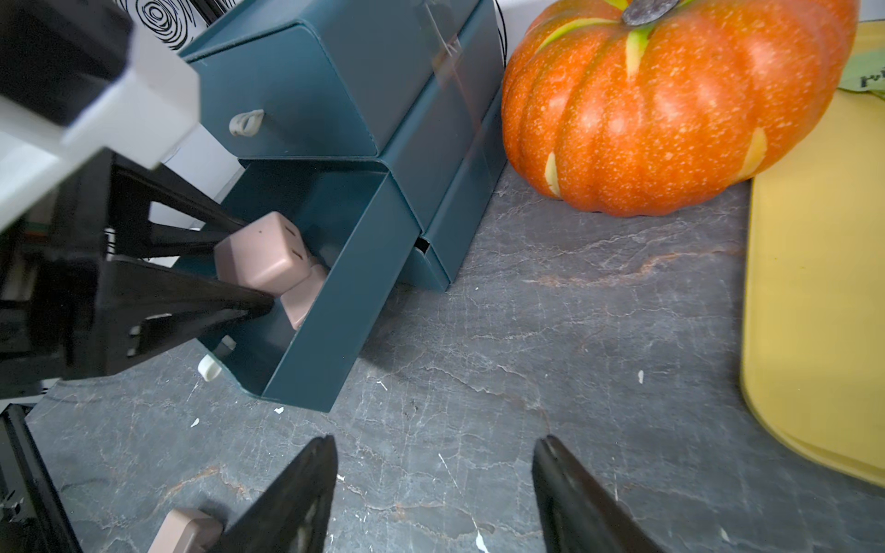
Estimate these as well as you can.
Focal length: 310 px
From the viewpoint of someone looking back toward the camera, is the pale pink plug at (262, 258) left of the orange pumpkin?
no
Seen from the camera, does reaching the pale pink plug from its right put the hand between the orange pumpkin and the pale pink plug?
yes
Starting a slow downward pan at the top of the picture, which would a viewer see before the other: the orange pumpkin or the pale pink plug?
the orange pumpkin
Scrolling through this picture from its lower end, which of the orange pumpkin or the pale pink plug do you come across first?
the pale pink plug
